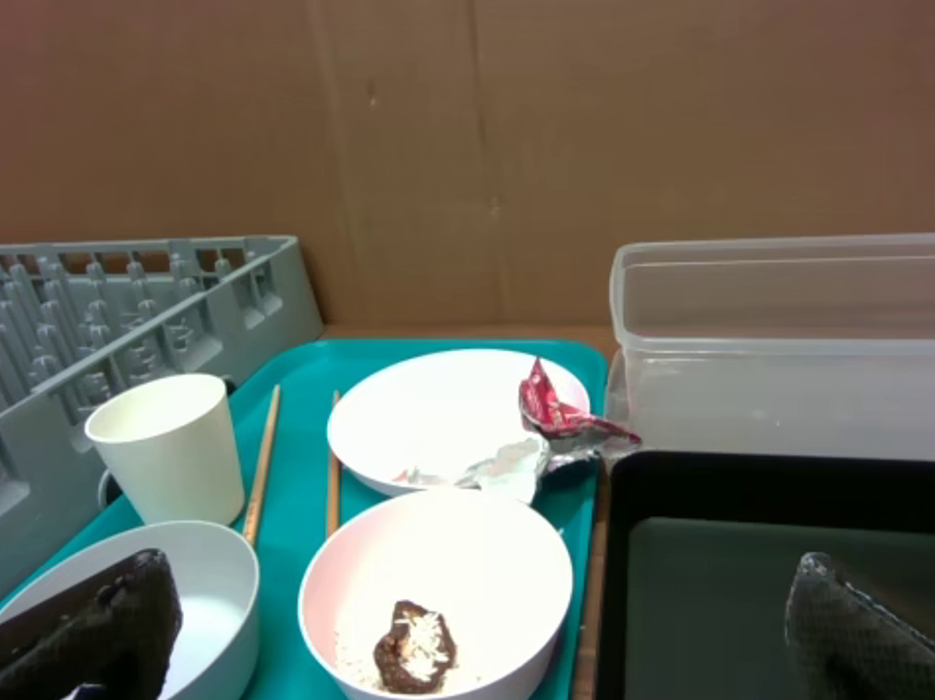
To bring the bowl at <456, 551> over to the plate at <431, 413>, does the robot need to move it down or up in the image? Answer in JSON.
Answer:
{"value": "up"}
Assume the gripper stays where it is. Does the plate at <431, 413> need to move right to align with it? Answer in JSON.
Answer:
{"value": true}
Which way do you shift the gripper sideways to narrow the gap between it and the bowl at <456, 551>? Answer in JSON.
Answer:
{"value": "left"}
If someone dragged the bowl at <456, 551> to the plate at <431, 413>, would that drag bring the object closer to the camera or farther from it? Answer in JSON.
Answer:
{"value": "farther"}
